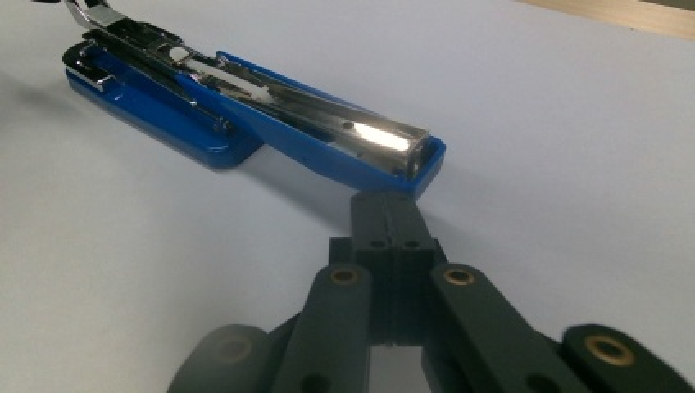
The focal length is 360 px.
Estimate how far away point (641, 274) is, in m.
0.123
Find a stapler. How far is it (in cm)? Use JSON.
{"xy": [213, 103], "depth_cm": 14.8}
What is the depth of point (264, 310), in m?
0.119
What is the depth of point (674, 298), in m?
0.117
